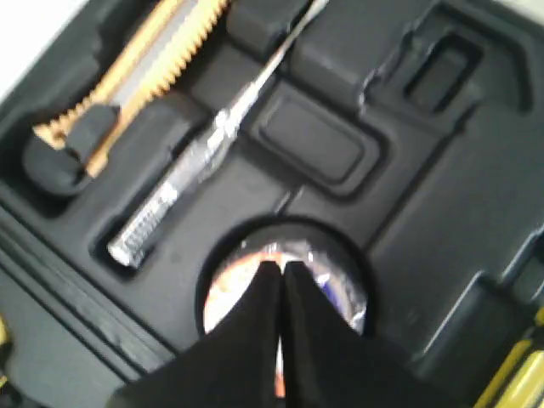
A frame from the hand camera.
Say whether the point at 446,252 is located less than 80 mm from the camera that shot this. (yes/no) no
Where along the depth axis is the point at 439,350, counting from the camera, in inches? roughly 5.6 in
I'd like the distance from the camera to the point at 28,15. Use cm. roughly 20.8 cm
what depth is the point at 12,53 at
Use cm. roughly 20.5 cm
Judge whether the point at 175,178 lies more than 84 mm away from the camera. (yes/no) yes
